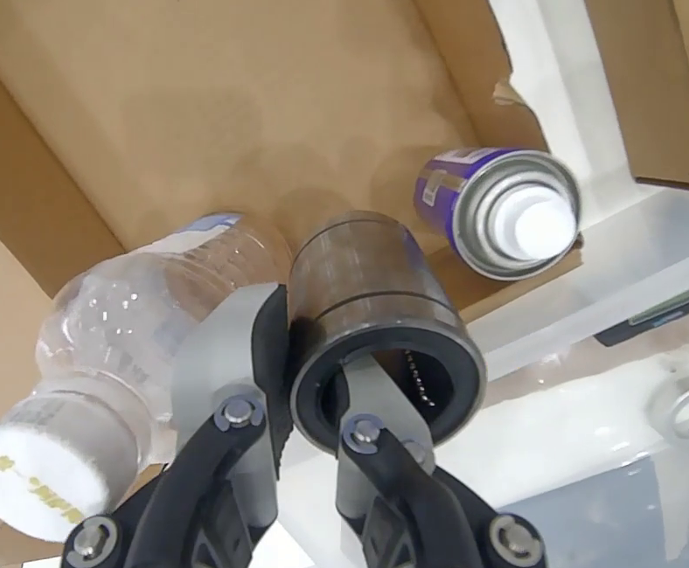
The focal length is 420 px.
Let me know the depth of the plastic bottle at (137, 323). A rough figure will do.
0.11 meters
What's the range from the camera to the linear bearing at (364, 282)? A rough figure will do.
0.12 meters
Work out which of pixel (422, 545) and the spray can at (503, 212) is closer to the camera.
Pixel (422, 545)
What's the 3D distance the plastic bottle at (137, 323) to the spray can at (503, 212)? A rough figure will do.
0.11 meters
